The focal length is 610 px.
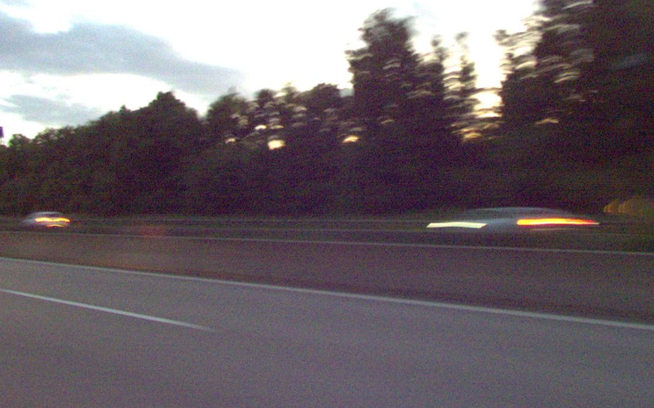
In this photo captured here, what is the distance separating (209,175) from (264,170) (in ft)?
24.0

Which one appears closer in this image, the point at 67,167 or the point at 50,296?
the point at 50,296

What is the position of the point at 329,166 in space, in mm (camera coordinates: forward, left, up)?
(43515, -160, 2604)

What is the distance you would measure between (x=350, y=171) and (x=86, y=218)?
38083 millimetres

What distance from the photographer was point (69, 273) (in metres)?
15.9

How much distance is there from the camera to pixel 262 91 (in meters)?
60.7

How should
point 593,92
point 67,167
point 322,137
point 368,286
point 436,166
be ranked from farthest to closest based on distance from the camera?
point 67,167 > point 322,137 > point 436,166 > point 593,92 > point 368,286

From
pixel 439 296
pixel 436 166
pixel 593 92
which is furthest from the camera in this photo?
pixel 436 166

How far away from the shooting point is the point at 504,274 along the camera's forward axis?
9553 mm

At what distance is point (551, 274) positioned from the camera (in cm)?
908

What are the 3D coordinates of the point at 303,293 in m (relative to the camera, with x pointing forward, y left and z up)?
(10.99, 0.43, -1.58)

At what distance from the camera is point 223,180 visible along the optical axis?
53.3 m

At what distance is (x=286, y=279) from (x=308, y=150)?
37.5 meters

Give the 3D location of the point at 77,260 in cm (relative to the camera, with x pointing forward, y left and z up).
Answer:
(1838, 756, -166)

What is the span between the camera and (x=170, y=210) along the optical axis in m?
60.1

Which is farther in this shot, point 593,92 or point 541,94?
point 541,94

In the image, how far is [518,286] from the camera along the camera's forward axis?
30.6ft

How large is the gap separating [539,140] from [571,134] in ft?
6.88

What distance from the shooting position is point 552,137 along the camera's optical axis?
3513 cm

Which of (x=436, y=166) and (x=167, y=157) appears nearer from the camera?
(x=436, y=166)

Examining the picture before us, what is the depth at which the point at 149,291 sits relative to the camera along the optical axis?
1171cm

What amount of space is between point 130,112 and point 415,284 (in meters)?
63.9

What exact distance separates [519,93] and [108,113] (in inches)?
2195
